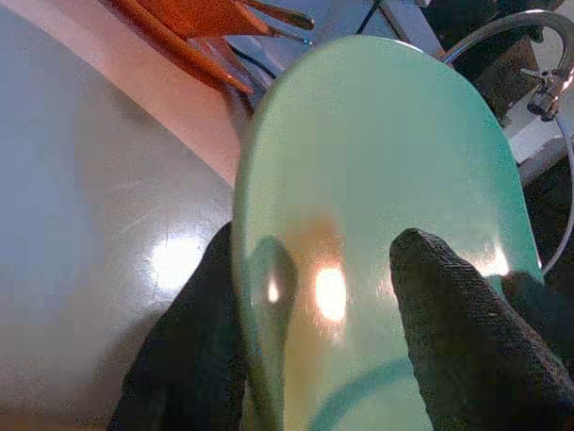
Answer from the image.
1. Which one's nearer, the point at (430,149) or the point at (162,140)?
point at (430,149)
2. Give me the range from the camera to the point at (352,149). Answer in cm. Leave out the unit.
13.1
3. Find the distance between the point at (224,237) and the camera. Answer in cm. Leave out the unit.
8.0
4. Depth estimate for the point at (369,306), please. Answer in cm. Leave out the unit.
12.8
5. Estimate the true distance between the point at (369,306) and the point at (352,149). Answer in cm. Leave out the unit.
5.3
